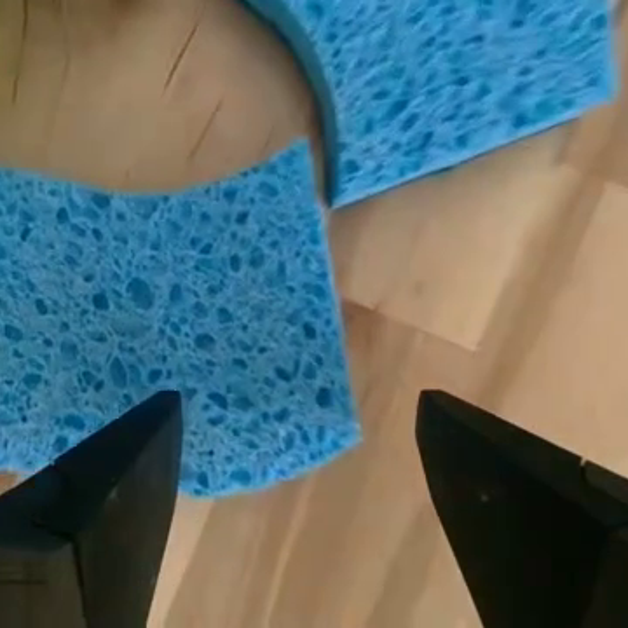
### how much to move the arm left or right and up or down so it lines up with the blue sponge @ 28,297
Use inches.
left: 2.2 and up: 0.8

